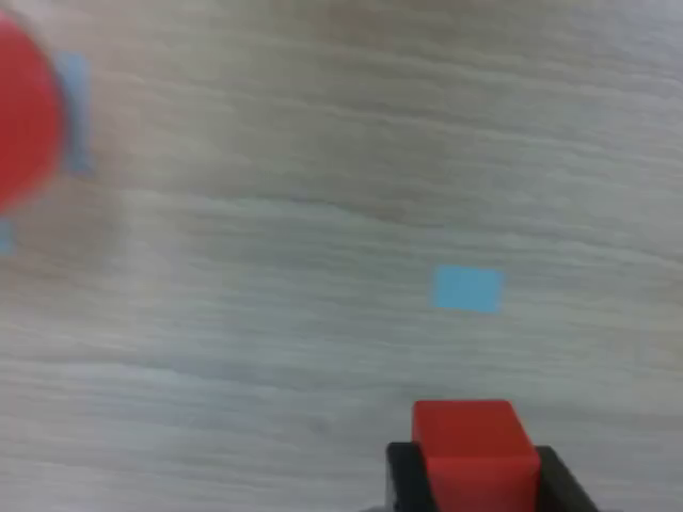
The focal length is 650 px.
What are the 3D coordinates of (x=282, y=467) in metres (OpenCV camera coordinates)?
(-0.027, 0.096, 0.300)

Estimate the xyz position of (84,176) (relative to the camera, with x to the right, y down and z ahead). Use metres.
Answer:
(-0.099, -0.031, 0.253)

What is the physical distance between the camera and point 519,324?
0.274 meters

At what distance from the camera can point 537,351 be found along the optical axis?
27.8 cm

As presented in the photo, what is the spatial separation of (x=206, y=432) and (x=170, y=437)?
17 millimetres

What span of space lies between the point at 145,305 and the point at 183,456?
75 mm

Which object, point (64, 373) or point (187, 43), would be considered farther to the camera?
point (64, 373)

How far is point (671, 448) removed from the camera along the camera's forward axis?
293 millimetres

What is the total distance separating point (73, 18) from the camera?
0.233m

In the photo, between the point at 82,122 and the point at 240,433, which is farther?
the point at 240,433

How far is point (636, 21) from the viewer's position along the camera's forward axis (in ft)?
0.761

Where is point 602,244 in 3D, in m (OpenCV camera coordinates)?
(0.104, -0.005, 0.261)

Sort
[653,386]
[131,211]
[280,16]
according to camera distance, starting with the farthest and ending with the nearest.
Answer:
1. [653,386]
2. [131,211]
3. [280,16]

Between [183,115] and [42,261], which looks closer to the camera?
[183,115]

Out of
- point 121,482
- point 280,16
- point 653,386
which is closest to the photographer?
point 280,16

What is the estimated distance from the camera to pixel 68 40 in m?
0.236

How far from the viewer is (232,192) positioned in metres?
0.255

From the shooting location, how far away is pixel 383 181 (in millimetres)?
253

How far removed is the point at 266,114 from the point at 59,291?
11.4 centimetres

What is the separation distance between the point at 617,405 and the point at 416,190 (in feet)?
0.434

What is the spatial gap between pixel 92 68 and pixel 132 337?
0.110 metres

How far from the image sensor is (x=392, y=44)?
0.771ft

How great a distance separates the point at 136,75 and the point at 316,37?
6.7 centimetres
